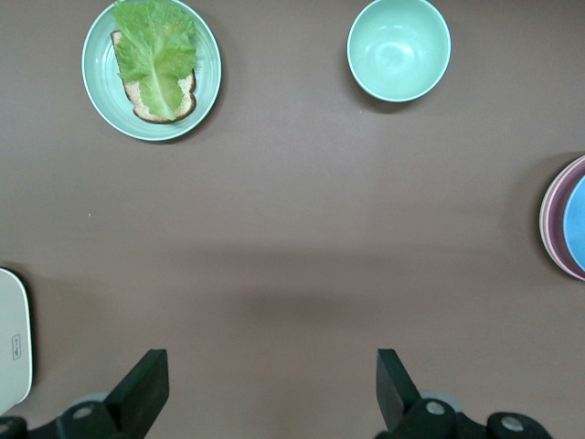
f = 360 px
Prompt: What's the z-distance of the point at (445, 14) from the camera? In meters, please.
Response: 0.50

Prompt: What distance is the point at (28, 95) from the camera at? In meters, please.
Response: 0.53

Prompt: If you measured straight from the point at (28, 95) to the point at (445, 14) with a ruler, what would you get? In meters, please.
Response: 0.63

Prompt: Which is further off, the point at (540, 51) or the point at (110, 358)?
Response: point at (110, 358)

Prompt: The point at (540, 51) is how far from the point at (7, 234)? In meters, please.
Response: 0.85

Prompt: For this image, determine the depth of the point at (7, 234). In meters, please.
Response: 0.56

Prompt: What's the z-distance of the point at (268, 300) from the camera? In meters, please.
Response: 0.56

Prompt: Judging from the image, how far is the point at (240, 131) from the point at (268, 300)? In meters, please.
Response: 0.26

